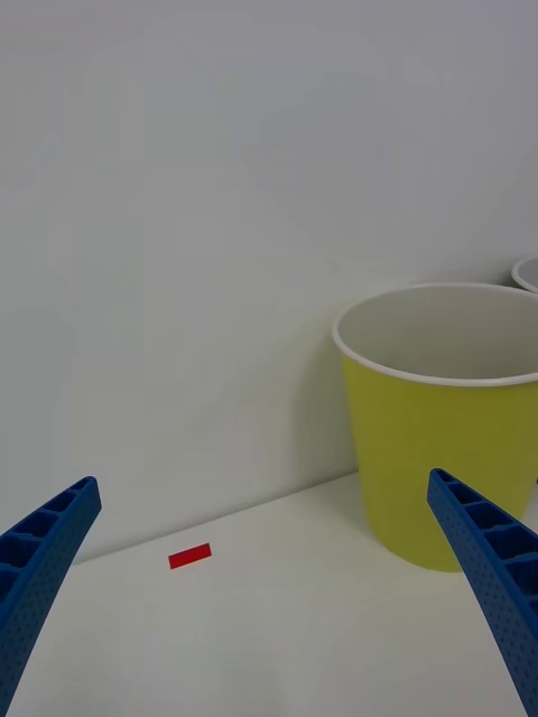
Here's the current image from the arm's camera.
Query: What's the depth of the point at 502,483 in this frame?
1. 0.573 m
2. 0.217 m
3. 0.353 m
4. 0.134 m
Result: 3
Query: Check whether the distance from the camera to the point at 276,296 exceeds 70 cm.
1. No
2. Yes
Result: 1
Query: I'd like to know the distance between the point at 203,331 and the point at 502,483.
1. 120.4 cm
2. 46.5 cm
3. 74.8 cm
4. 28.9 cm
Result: 4
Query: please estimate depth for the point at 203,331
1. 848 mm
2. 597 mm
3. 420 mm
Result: 3
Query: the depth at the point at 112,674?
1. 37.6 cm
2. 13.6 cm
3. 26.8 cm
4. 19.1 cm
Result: 1
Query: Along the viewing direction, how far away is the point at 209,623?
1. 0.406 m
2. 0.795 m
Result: 1
